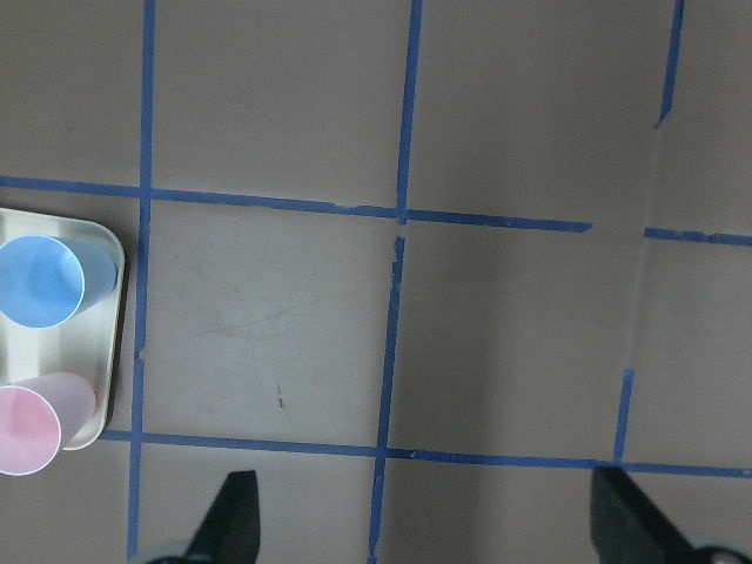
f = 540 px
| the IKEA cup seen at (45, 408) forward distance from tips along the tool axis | 30.6 centimeters |
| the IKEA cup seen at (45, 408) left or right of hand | Left |
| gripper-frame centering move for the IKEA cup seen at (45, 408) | 30.4 centimeters to the left, 8.4 centimeters down |
